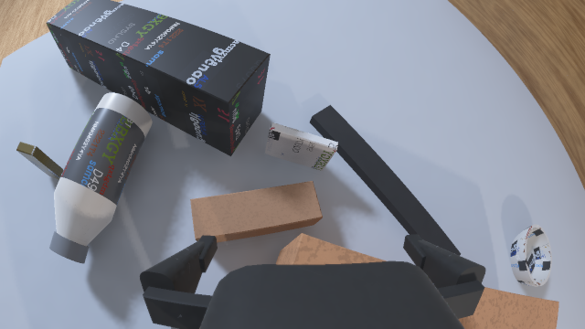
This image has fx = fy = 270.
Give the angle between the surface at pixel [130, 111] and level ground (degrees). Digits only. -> 41
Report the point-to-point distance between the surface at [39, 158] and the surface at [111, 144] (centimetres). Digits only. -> 7.0
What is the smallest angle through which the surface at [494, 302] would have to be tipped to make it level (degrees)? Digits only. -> 0
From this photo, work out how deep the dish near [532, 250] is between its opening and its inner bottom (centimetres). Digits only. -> 2.4
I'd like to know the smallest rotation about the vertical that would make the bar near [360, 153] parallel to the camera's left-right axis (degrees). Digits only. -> 49
